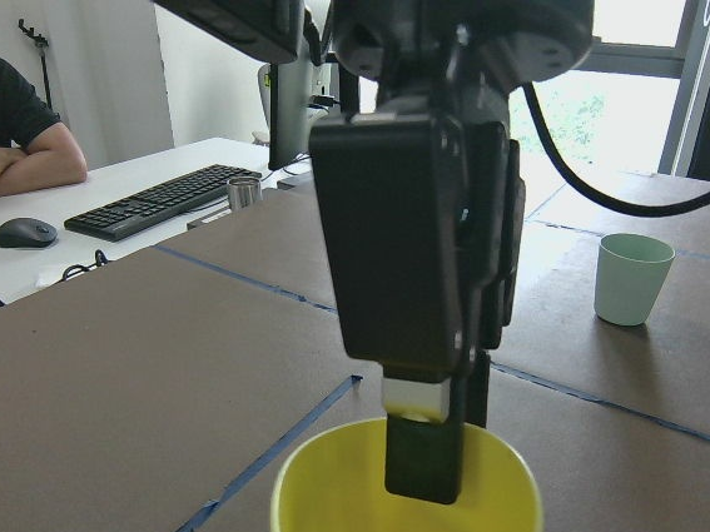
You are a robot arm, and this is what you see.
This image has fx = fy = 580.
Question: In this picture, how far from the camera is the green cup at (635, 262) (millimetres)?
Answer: 590

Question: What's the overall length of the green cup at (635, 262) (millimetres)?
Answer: 98

